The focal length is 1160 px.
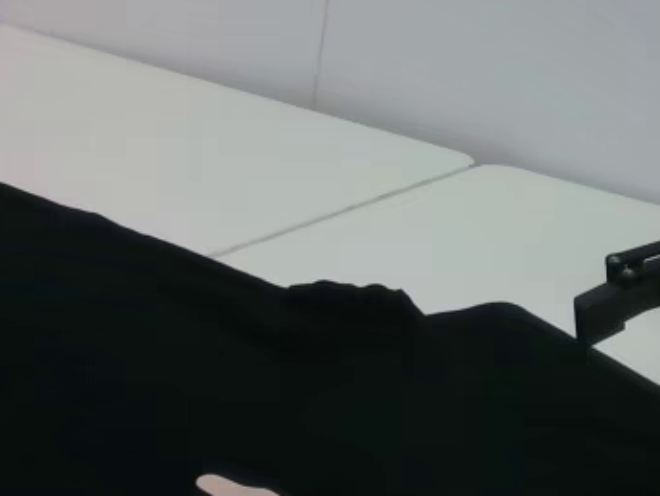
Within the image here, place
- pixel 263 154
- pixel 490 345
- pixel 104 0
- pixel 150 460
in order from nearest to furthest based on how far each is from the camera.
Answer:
pixel 150 460
pixel 490 345
pixel 263 154
pixel 104 0

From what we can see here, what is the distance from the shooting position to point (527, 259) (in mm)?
696

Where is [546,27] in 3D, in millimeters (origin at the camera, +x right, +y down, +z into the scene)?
(162, -165, 865)

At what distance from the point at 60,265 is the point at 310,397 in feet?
0.56

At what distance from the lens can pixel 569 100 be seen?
871 millimetres

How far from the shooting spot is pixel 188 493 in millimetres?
397

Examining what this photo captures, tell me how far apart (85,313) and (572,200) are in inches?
16.76

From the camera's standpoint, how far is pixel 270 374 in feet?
1.59

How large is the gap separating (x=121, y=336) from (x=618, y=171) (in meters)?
0.48

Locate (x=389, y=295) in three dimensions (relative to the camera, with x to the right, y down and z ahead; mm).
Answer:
(28, 23, 550)

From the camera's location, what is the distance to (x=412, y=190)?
0.80 m

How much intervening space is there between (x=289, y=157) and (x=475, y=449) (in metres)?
0.42

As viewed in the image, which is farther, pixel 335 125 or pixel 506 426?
pixel 335 125

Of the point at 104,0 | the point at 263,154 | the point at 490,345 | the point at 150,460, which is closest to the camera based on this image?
the point at 150,460

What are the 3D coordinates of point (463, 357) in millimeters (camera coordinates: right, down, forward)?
(59, 48, 514)

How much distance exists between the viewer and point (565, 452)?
1.471 feet

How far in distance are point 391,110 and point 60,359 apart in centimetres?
52.0

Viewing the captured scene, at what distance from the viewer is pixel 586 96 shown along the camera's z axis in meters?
0.86

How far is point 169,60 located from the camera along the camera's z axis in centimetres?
104.4

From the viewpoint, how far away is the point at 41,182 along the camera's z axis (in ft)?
2.30

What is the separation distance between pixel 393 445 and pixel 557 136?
49.3cm

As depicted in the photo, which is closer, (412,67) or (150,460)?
(150,460)

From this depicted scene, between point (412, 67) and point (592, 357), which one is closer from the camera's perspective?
point (592, 357)
